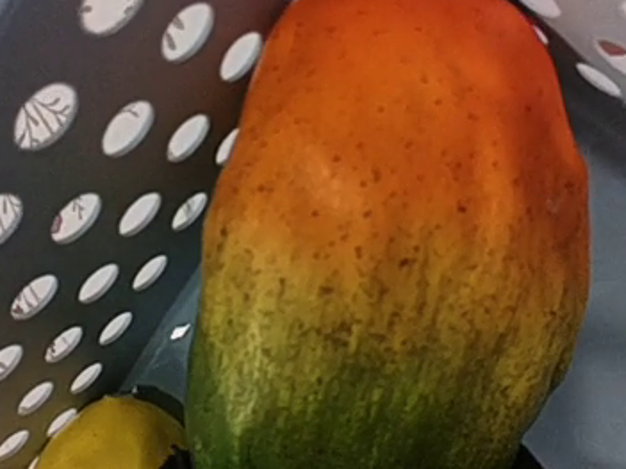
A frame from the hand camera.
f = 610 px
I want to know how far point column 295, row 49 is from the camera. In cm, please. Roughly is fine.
About 7 cm
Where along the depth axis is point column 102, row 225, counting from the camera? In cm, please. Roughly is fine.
About 8 cm
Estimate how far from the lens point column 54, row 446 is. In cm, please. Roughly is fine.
About 12 cm
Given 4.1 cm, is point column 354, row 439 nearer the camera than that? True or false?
False
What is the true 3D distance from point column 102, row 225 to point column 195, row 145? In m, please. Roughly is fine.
About 0.02 m
